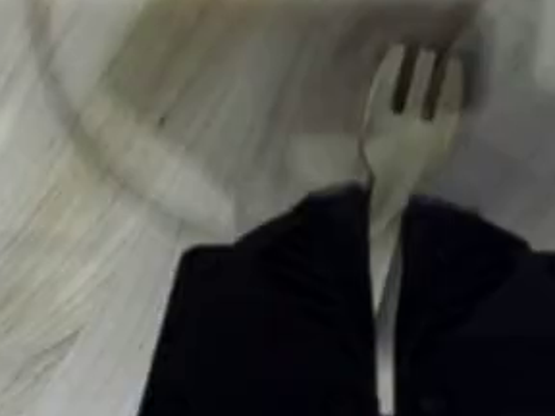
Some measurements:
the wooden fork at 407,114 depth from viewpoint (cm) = 20
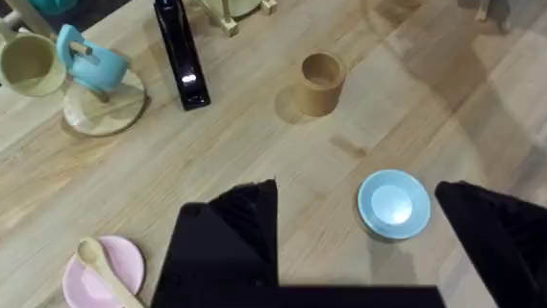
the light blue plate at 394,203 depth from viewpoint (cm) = 39
